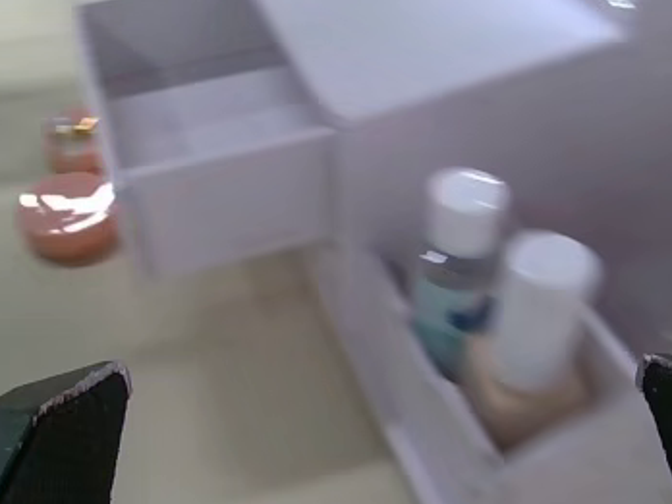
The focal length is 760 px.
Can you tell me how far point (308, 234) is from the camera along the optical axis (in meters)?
0.292

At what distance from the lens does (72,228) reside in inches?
15.29

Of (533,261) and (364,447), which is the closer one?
(533,261)

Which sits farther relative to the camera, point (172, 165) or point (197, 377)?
point (197, 377)

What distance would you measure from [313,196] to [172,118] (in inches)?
3.95

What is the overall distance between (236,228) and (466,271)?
85 millimetres

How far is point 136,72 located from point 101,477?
1.040 ft

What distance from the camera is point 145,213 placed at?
26.1 centimetres

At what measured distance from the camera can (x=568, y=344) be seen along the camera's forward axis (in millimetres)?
221

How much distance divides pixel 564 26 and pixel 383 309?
13.2 centimetres

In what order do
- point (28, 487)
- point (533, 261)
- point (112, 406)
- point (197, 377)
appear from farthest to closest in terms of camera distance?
point (197, 377), point (533, 261), point (112, 406), point (28, 487)

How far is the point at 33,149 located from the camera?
0.468 metres

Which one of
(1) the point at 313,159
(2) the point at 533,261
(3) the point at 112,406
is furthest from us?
(1) the point at 313,159

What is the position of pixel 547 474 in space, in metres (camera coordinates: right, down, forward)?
(0.064, 0.067, 0.227)

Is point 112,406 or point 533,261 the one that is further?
point 533,261

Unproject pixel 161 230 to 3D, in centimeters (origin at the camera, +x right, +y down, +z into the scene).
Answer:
(-6.1, -0.7, 26.8)

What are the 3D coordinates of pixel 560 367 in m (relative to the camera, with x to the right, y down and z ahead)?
(0.067, 0.035, 0.225)

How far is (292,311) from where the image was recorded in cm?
36.4

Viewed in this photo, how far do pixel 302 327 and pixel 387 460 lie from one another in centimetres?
8.1

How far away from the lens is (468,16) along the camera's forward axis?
1.043ft

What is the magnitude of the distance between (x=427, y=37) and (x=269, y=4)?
0.244ft

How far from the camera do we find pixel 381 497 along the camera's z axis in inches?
11.42

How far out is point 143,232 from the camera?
26.5 centimetres
